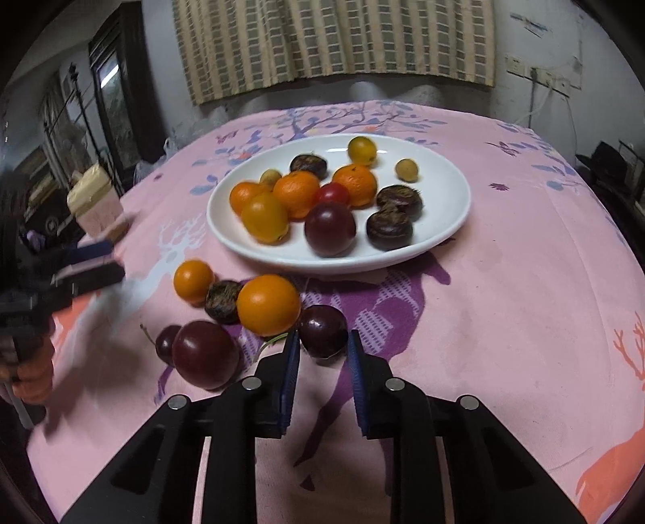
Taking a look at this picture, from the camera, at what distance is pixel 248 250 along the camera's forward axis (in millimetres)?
158

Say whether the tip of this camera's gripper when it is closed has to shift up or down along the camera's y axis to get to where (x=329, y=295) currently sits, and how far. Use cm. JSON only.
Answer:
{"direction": "up", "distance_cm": 2.3}

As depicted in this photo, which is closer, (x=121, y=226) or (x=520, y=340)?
(x=520, y=340)

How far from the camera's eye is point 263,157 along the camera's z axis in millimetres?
290

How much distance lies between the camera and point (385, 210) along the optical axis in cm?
17.6

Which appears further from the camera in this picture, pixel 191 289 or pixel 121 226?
pixel 121 226

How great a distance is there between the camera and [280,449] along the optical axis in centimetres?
10.6

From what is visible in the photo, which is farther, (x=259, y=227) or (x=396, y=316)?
(x=259, y=227)

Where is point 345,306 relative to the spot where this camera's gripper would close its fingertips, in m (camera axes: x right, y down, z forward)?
(0.013, -0.015, 0.032)

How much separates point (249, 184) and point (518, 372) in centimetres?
25.8

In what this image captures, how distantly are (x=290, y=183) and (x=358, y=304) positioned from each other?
0.12 metres

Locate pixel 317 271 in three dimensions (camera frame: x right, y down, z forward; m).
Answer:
(-0.004, -0.002, 0.153)

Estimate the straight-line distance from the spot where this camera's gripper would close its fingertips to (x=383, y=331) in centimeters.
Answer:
3.8

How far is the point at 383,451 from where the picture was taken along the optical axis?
9.9 centimetres

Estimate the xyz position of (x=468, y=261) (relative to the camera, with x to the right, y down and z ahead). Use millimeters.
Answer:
(112, -10, 169)

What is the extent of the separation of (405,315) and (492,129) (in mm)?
537

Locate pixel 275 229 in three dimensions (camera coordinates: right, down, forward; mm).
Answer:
(-37, -35, 189)

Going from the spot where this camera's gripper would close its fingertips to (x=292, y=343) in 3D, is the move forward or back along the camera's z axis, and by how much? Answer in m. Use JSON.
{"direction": "back", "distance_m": 0.023}

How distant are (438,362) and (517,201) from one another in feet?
0.73

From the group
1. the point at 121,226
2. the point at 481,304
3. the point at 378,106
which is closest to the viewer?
the point at 481,304

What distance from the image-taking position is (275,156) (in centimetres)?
29.8

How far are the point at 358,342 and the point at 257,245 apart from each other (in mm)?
129

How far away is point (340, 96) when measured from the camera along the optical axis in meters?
0.88

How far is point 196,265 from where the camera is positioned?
17.2 cm

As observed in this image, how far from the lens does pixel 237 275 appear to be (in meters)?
0.19

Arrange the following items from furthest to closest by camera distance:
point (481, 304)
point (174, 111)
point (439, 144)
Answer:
point (174, 111)
point (439, 144)
point (481, 304)

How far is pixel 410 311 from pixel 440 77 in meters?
1.05
